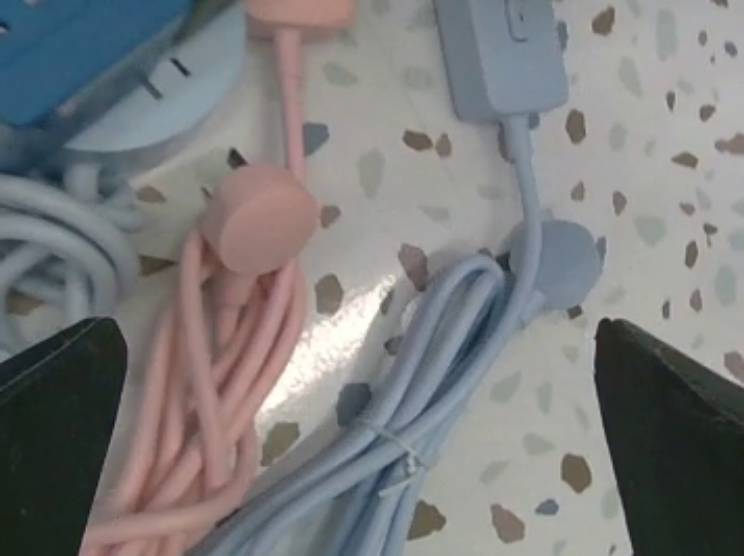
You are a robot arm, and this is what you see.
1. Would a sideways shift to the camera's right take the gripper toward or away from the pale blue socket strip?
toward
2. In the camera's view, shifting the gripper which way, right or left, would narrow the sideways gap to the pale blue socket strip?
right
